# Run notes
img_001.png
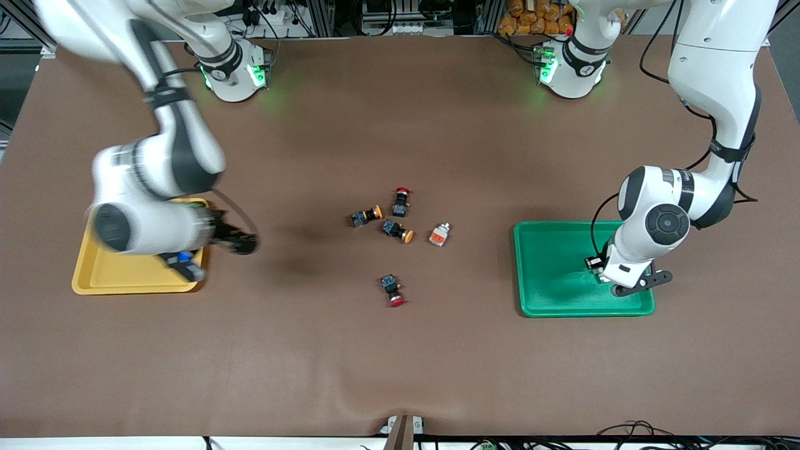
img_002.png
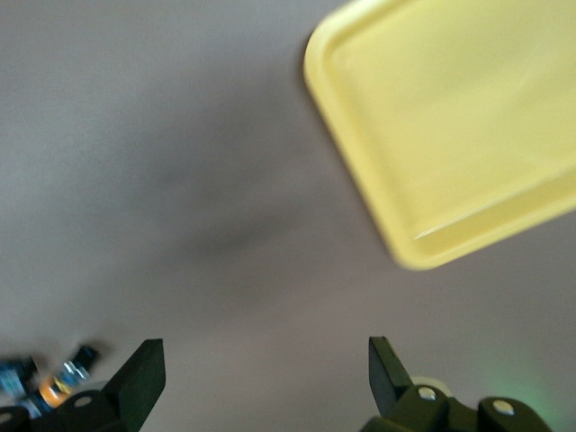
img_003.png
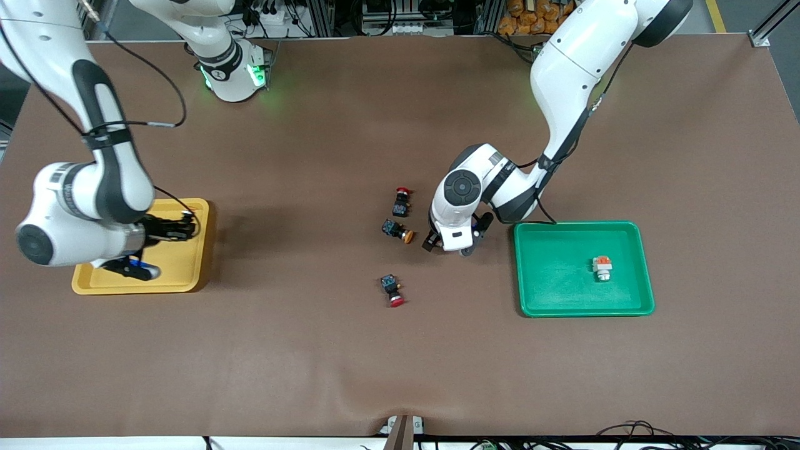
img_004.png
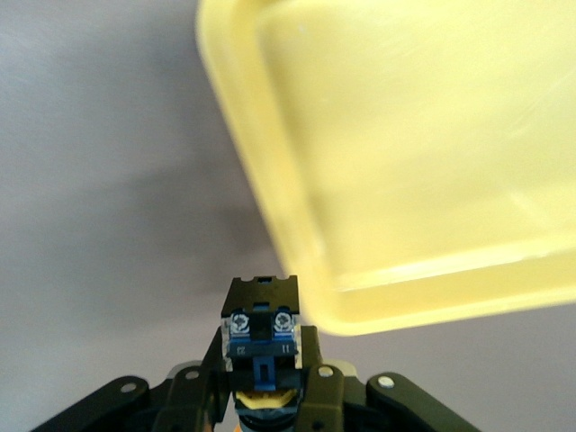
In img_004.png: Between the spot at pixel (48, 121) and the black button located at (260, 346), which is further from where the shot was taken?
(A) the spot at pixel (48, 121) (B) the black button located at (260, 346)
(A)
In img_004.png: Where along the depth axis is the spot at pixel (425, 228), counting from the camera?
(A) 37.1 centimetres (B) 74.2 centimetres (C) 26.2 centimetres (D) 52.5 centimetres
(C)
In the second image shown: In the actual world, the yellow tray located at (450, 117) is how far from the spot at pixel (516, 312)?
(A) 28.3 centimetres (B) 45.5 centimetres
(A)
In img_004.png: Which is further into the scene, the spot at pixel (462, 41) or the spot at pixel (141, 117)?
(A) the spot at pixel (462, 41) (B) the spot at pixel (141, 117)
(B)
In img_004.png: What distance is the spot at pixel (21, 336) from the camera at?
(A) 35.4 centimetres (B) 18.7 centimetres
(A)
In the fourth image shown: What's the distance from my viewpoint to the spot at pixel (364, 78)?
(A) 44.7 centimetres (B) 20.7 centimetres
(B)
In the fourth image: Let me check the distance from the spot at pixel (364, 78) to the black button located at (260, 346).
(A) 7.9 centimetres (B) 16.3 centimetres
(B)
